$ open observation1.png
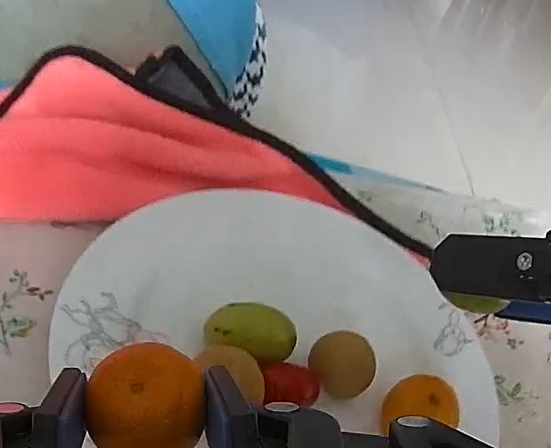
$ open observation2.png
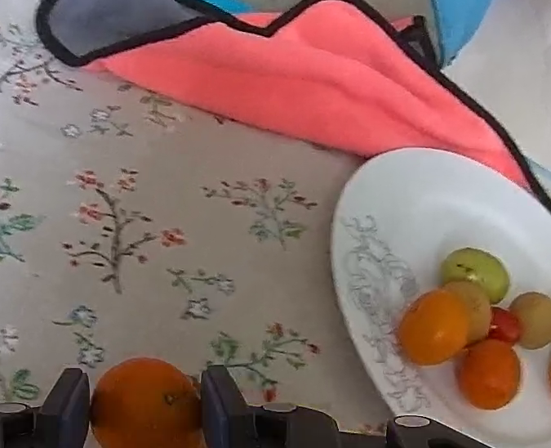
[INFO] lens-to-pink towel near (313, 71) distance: 13 inches
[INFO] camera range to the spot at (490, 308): 11 inches
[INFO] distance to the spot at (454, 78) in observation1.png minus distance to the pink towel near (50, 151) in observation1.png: 46 inches
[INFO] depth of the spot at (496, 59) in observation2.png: 52 inches
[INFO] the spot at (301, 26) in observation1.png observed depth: 54 inches
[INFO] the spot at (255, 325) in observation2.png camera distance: 10 inches
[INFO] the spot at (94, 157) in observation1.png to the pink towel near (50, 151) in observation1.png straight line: 1 inch
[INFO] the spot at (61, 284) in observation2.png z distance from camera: 9 inches
